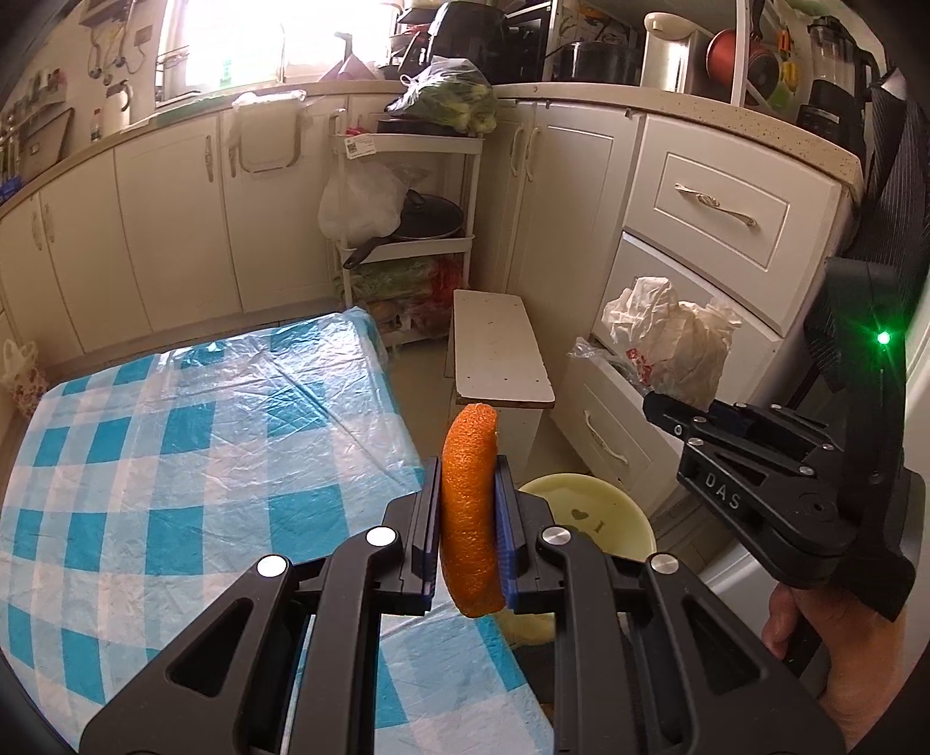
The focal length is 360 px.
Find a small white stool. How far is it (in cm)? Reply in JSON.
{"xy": [492, 344], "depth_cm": 68.7}
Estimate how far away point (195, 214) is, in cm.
73.8
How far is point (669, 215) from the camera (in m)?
0.44
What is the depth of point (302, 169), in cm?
79.8
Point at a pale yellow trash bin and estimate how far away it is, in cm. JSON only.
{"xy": [582, 502], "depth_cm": 49.4}
